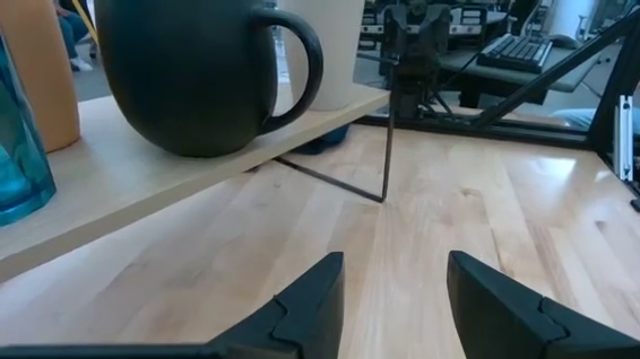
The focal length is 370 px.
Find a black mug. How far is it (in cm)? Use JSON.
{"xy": [189, 55], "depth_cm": 19.7}
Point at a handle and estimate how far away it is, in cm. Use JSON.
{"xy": [267, 17], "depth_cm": 21.2}
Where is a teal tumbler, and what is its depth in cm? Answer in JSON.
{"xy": [26, 176], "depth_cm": 18.3}
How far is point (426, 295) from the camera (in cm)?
35.9
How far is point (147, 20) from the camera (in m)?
0.19
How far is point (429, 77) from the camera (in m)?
0.67
